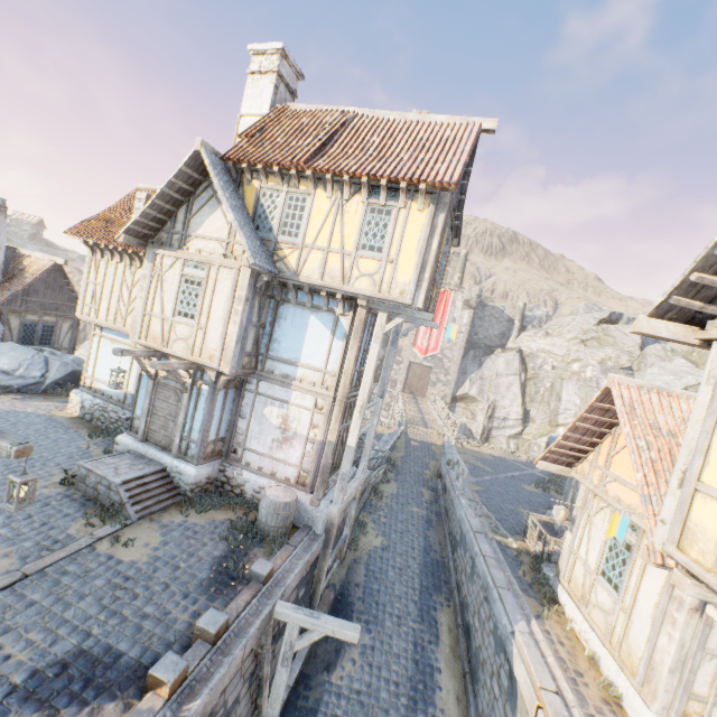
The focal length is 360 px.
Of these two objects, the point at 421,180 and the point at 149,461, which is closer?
the point at 421,180

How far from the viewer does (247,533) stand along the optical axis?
31.7 ft

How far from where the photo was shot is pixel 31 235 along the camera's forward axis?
239 feet

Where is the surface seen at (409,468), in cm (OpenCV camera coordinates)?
(297, 642, 2086)

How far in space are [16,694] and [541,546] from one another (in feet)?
45.4

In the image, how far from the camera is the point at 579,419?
9336 millimetres

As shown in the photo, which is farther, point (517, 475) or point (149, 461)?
point (517, 475)

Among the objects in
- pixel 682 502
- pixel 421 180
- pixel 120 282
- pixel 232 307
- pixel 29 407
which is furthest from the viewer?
pixel 29 407

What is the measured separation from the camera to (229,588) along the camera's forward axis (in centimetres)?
766

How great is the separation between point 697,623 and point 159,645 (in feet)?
31.2

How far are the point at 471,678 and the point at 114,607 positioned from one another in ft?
30.8

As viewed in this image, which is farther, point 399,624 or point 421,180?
point 399,624

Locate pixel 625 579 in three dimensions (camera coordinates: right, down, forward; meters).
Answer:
(5.92, 4.91, 7.95)

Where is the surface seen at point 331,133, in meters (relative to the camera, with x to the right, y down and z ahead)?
(-0.81, -6.66, 10.63)

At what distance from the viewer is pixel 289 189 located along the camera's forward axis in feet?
33.3

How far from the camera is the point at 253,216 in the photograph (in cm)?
1046

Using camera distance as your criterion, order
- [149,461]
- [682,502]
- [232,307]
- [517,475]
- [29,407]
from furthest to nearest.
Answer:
1. [517,475]
2. [29,407]
3. [149,461]
4. [232,307]
5. [682,502]

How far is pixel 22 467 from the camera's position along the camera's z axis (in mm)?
10203

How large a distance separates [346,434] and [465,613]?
22.4ft

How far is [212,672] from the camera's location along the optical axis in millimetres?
5840

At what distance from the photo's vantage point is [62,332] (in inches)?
812

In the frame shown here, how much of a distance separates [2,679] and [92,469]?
513cm

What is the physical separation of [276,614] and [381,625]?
5588mm
